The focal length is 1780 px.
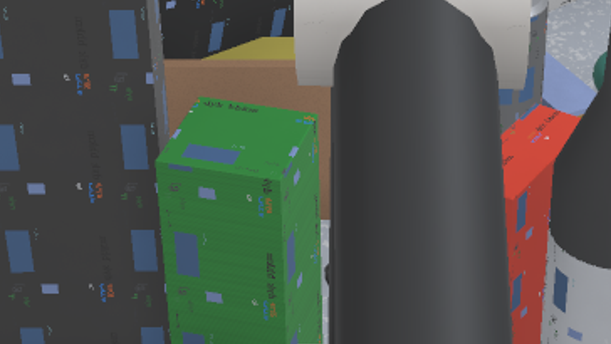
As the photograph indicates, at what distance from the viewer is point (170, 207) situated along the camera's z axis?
95.2 cm

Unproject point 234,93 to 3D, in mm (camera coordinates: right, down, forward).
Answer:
(-46, -51, 1161)

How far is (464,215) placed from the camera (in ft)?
2.249

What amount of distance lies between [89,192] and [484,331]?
39.0 cm

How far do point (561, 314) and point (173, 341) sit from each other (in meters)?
0.219

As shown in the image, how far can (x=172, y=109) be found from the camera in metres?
1.170

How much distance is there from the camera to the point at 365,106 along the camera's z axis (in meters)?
0.715

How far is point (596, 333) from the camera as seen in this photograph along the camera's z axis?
3.080 feet

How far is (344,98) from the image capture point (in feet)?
2.390

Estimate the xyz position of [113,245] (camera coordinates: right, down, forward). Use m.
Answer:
(-0.109, 0.042, 1.024)

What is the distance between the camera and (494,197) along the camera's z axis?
0.703 m

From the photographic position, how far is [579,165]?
2.962 ft

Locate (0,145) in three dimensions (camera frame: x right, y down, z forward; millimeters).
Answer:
(-165, -14, 987)

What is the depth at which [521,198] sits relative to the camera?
3.135 ft
